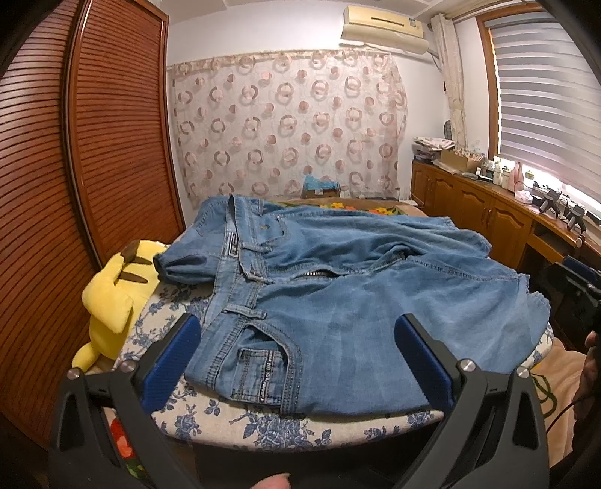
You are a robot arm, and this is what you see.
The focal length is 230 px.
Prompt: depth from camera for pixel column 301, row 143
Response: Roughly 200.7 cm from the viewpoint.

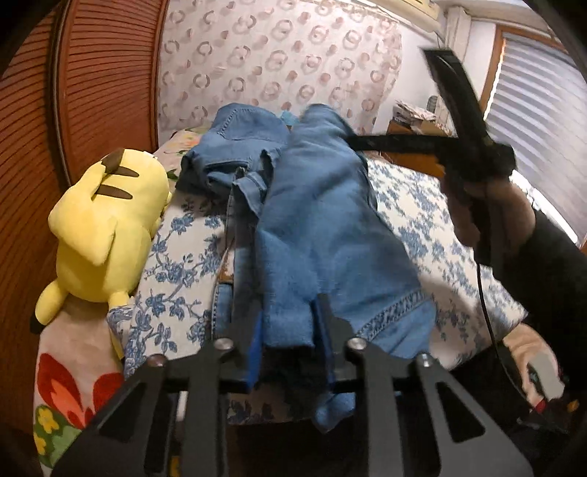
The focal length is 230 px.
Prompt: depth from camera for pixel column 268, row 401
Response: Roughly 12.5 cm from the viewpoint.

